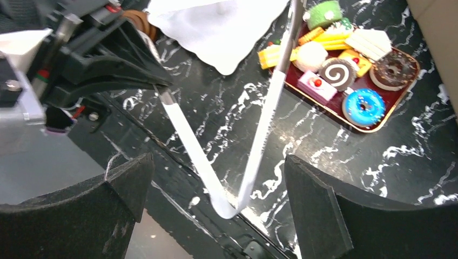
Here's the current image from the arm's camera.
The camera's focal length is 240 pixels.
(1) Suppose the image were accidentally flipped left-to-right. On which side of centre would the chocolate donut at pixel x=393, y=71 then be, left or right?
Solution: left
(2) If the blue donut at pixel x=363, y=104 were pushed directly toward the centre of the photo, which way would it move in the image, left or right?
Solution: left
